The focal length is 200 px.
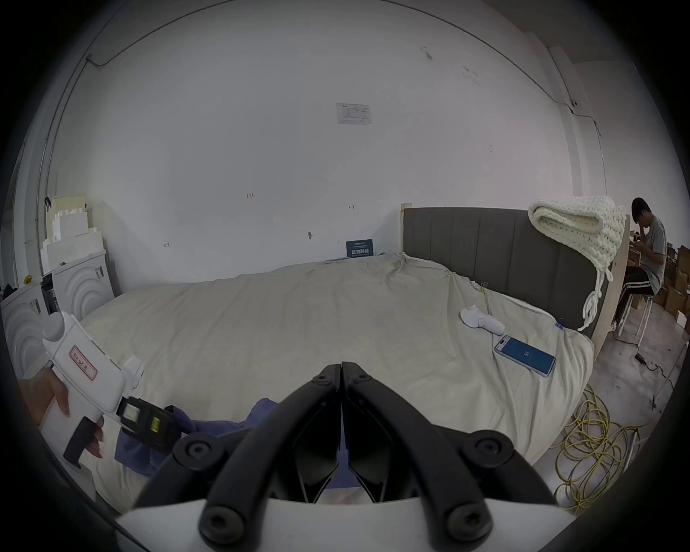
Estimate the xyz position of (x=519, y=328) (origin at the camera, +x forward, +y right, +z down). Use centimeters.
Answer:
(38.4, 44.0, 13.1)

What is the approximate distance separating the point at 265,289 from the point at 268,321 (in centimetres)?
29.6

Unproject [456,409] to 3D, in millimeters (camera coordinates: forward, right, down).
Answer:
(256, 181, 216)

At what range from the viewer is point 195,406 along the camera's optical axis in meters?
0.26

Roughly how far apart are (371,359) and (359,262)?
2.462 feet

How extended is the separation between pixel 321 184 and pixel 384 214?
1.468ft

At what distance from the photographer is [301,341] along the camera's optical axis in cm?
47.2

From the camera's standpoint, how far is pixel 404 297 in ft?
2.15

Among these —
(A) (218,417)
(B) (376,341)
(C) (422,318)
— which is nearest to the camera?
(A) (218,417)

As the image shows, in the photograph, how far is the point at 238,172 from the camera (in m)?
1.00

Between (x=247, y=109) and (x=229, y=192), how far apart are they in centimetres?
55.5

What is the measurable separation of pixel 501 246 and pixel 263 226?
1.17 meters

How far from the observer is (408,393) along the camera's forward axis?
1.014 ft

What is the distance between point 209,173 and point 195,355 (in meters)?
1.09

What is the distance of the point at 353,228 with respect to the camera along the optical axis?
4.138 feet

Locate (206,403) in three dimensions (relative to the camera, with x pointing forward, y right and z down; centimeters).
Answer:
(27.5, -25.9, 23.6)

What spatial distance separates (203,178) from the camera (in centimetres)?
95.4

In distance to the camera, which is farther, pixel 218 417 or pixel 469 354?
pixel 469 354

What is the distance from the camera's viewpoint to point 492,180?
4.550ft

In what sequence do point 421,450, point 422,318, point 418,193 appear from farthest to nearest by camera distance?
point 418,193 > point 422,318 > point 421,450

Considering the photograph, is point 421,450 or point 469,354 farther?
point 469,354

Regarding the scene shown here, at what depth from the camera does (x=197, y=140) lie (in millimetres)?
862

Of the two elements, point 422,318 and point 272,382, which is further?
point 422,318
